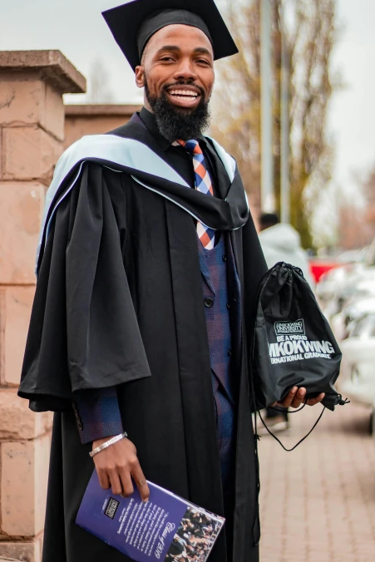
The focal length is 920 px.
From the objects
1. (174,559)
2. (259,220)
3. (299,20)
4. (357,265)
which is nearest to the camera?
(174,559)

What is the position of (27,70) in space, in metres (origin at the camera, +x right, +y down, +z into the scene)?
(-0.64, -0.85, 3.71)

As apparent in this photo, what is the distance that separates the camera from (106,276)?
2584 millimetres

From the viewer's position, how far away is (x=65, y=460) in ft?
8.80

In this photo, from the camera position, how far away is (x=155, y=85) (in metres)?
2.86

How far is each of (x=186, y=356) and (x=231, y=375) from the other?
0.23 metres

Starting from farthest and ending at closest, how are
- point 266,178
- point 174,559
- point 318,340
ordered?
point 266,178
point 318,340
point 174,559

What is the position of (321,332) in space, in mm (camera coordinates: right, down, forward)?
(437, 167, 3015)

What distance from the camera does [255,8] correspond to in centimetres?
2774

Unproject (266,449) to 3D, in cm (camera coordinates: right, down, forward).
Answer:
(73, 155, 850)

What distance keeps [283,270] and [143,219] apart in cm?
55

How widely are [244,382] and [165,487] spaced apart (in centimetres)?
40

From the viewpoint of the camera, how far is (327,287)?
91.5ft

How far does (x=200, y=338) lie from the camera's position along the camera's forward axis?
2688mm

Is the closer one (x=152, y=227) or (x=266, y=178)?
(x=152, y=227)

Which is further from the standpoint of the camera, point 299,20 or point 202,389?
point 299,20

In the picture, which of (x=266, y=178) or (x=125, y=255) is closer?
(x=125, y=255)

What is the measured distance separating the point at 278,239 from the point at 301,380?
562 centimetres

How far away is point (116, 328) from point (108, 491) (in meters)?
0.46

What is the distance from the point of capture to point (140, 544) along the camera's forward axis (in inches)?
99.7

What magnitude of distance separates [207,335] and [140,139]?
2.09 ft

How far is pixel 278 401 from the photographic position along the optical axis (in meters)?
2.90

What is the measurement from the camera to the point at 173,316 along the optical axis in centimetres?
268
